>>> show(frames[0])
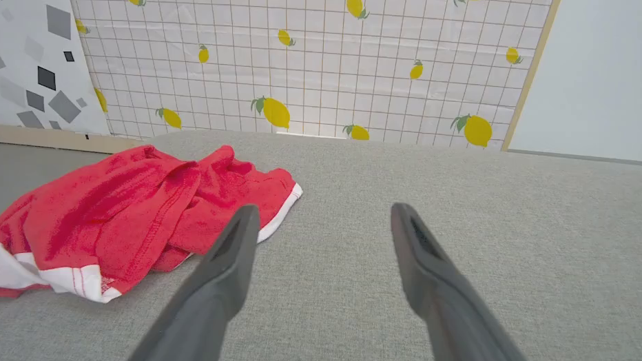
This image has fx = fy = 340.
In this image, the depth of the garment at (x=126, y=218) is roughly 25.1 cm.
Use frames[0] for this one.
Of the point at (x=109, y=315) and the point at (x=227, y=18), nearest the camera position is the point at (x=109, y=315).
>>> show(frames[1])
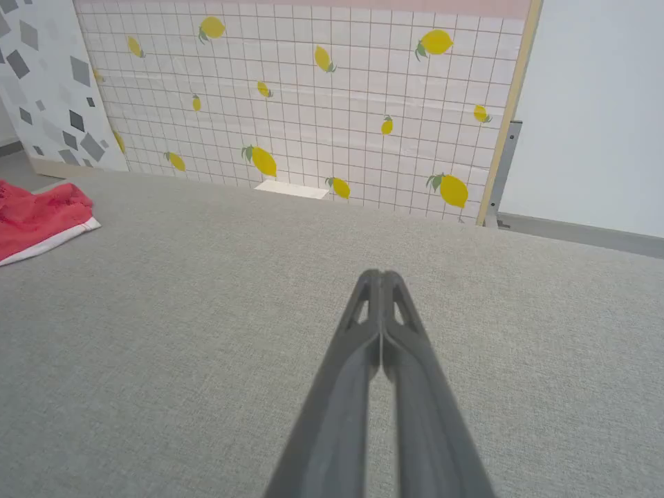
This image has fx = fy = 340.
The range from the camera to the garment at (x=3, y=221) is 42.1 cm.
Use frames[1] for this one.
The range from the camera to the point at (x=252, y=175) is 113.7 cm.
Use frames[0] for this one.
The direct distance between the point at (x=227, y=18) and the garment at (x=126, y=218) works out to 77.7 cm.
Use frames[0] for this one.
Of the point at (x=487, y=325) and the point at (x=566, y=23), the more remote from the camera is the point at (x=566, y=23).
